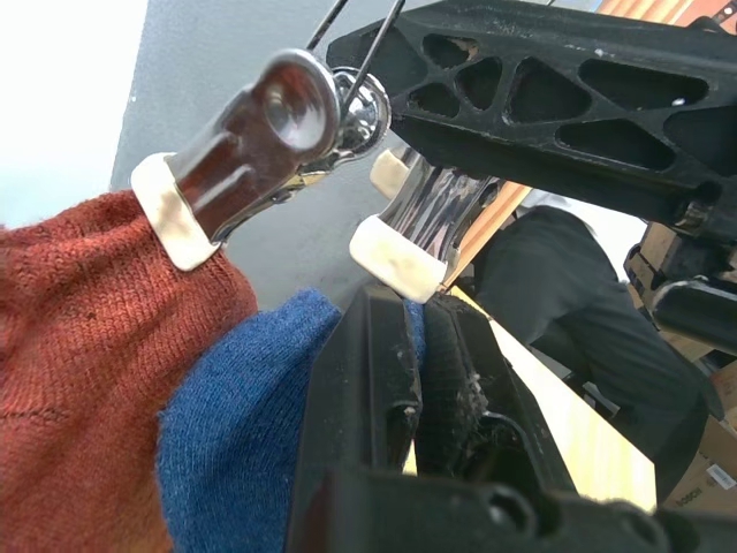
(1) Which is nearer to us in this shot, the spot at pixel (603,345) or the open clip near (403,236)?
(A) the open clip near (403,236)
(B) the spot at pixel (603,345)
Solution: A
